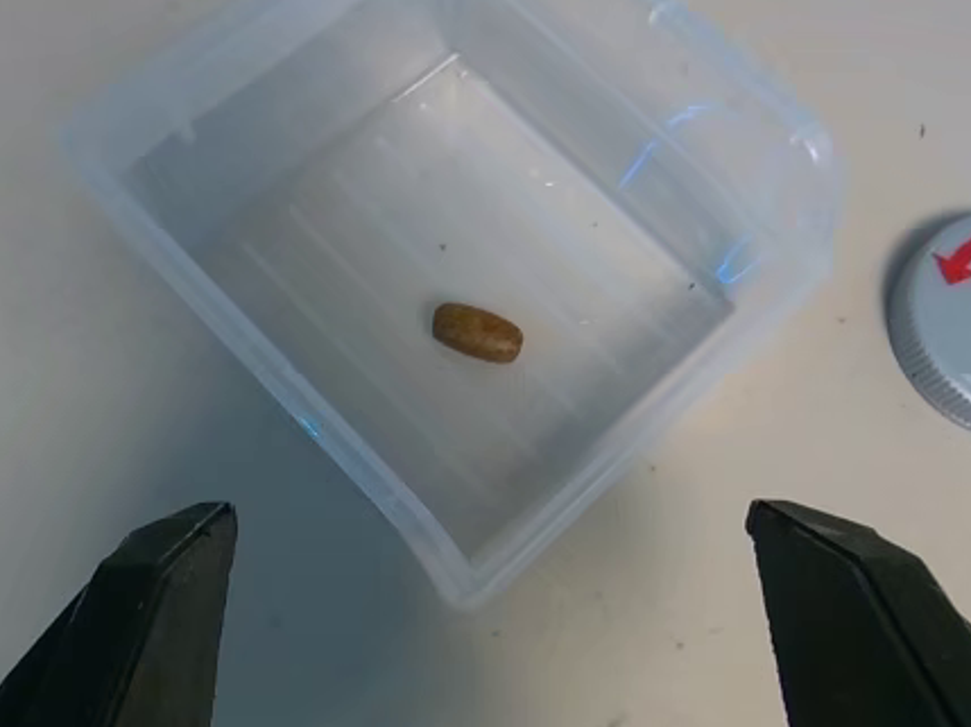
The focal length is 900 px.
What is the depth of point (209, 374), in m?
0.19
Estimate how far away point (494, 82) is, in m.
0.21
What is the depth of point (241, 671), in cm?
17.6
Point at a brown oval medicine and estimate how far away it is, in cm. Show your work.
Location: (478, 336)
Opposite edges: (434, 319), (522, 348)
Apparent span = sqrt((522 - 434)^2 + (348 - 319)^2) = 93 px
Real span ≈ 1.9 cm
Distance from the camera = focal length * real span / apparent span = 900 * 1.9 / 93 = 18.4 cm
